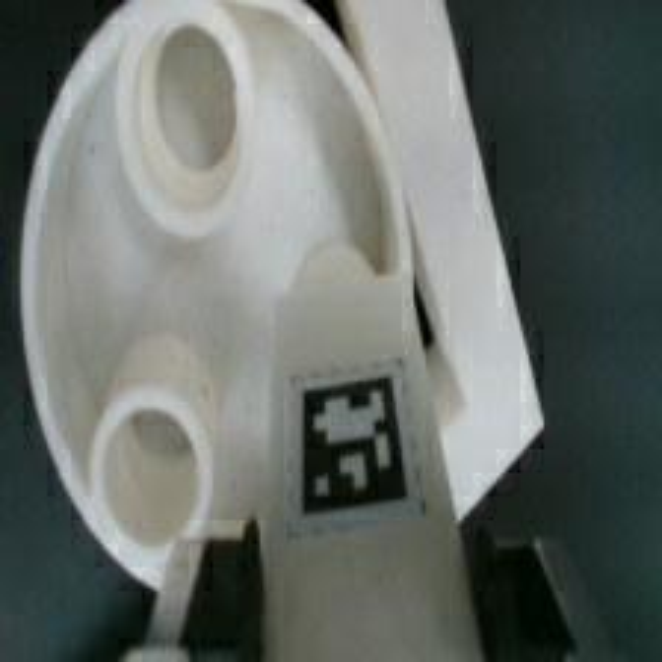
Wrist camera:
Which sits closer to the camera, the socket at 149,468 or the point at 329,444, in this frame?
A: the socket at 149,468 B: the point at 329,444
B
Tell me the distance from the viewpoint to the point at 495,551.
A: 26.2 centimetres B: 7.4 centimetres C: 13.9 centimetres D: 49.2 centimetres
B
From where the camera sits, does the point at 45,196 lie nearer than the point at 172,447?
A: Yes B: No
A
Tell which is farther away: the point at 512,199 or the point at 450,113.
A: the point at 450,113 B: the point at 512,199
B
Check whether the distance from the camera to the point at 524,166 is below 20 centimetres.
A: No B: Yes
B
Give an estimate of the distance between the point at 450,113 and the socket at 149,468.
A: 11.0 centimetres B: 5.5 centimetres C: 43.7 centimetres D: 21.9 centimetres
A
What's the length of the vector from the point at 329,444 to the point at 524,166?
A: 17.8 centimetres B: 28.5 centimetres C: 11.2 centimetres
C
